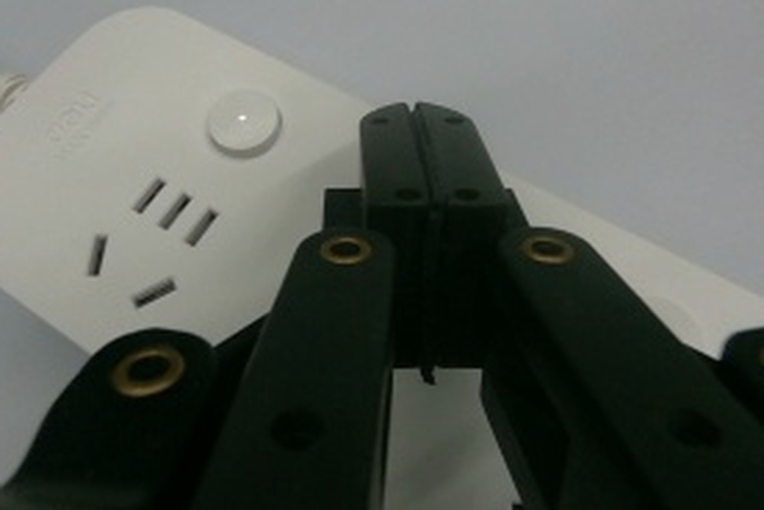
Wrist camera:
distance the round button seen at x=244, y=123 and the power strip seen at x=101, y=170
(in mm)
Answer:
29 mm
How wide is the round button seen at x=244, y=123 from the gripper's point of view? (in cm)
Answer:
1.5 cm
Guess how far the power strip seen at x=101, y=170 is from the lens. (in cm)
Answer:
11.5 cm
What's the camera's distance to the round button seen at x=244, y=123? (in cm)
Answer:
11.7 cm
